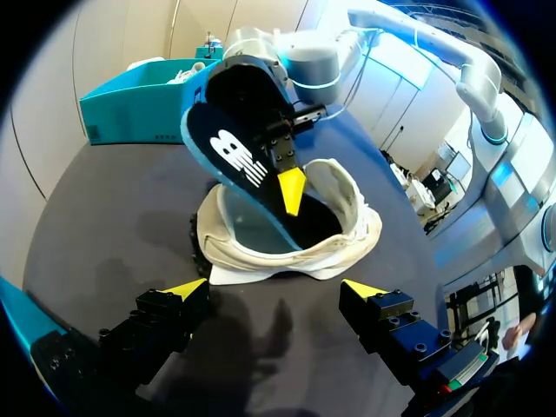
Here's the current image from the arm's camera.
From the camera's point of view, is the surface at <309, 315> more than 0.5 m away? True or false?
false

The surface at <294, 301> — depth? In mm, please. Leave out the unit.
222

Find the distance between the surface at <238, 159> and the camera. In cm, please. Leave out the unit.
11.9

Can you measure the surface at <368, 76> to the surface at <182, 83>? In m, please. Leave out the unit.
2.159

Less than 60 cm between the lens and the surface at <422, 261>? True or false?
true

